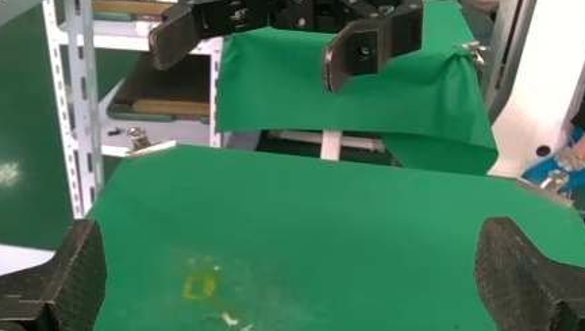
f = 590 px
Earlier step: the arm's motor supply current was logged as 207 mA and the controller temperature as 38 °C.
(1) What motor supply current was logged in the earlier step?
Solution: The logged motor supply current was 207 mA.
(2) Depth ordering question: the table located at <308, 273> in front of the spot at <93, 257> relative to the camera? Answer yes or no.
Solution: No.
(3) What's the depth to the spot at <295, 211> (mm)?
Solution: 701mm.
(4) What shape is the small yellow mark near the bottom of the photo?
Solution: The yellow mark is roughly square.
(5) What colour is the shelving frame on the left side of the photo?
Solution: The shelving frame is white.
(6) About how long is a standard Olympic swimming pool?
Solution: A standard Olympic swimming pool is 50 metres long.
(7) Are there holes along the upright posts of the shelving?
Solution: Yes, there are.
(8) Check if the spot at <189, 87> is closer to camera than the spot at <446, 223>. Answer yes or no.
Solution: No.
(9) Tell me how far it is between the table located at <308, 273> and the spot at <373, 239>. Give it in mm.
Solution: 99mm.
